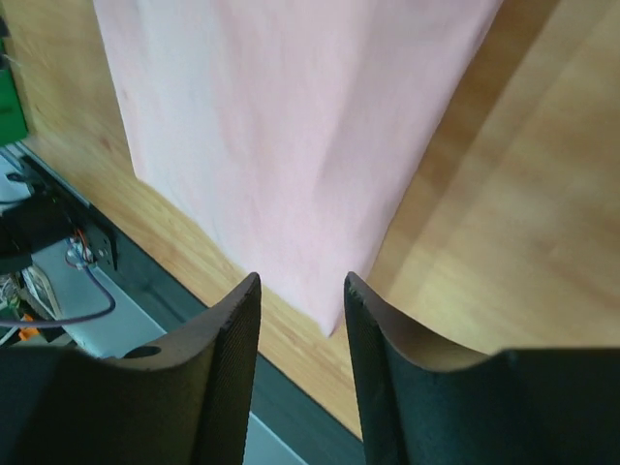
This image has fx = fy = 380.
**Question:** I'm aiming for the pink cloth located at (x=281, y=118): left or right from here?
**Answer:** Left.

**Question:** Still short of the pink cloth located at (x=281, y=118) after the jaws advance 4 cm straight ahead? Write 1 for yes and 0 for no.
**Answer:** 1

